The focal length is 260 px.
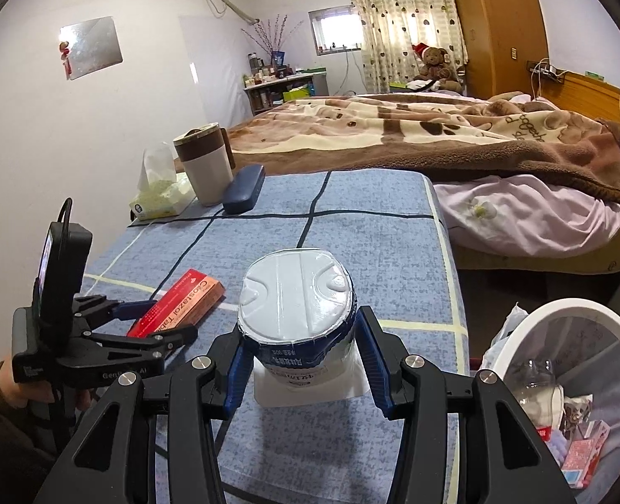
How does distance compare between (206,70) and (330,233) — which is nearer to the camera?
(330,233)

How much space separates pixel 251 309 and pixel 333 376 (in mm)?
56

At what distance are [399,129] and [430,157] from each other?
36.4 cm

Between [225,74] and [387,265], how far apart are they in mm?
2386

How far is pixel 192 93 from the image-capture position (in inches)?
60.03

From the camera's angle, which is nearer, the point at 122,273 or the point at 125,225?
the point at 122,273

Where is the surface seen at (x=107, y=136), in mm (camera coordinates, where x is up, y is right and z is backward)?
(643, -1124, -991)

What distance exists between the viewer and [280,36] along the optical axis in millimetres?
1973

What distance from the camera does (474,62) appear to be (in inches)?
55.43

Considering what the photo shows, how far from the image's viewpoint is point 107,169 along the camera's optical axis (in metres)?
1.047

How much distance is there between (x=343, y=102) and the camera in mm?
1155

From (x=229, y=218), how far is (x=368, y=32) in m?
2.537

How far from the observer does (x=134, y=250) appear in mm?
367

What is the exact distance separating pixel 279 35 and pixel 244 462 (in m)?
3.030

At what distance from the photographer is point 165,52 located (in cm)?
116.9

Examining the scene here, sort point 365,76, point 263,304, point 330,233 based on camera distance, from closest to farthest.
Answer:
1. point 263,304
2. point 330,233
3. point 365,76

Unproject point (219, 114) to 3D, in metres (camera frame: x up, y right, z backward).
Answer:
(1.161, -0.760, -1.851)

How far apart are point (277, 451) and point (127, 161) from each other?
1612 millimetres

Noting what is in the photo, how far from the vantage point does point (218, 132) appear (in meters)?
0.382

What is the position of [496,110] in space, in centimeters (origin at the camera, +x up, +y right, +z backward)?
(54.4, 73.0, -69.1)

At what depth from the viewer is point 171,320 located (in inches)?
8.48

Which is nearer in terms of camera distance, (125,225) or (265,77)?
(125,225)

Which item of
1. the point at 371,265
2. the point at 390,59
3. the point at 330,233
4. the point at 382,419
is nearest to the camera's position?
the point at 382,419
